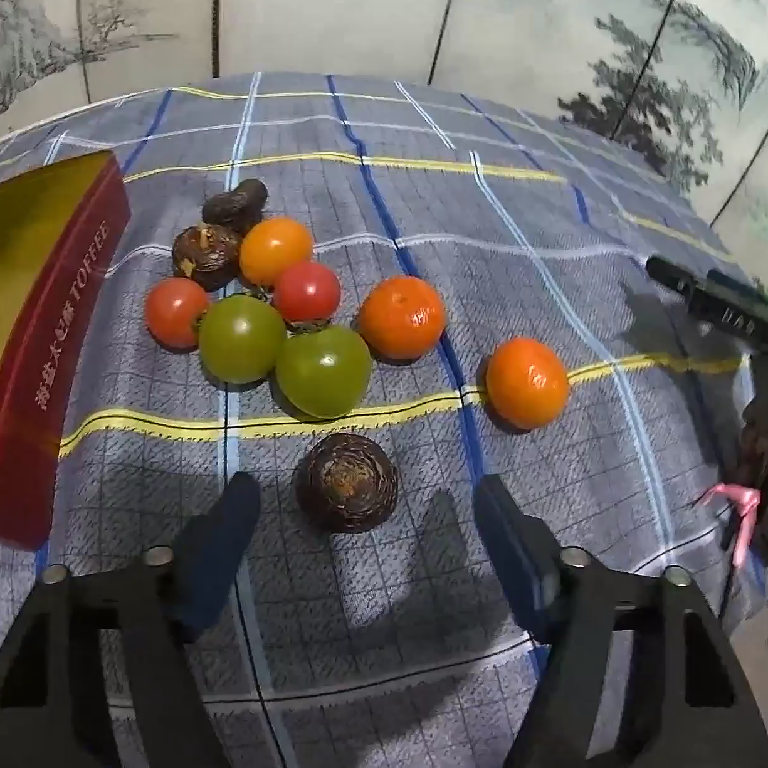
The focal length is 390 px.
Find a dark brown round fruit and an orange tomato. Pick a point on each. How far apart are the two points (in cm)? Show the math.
Dark brown round fruit: at (347, 481), depth ≈ 12.3 cm
Orange tomato: at (276, 249), depth ≈ 17.4 cm
Offset across the image ≈ 10.2 cm
Depth offset = 17.4 − 12.3 = 5.1 cm
Straight-line distance = √(offset across the image² + depth offset²) = √(10.2² + 5.1²) = 11.4 cm
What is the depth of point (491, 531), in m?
0.094
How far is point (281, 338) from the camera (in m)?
0.150
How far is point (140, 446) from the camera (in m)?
0.130
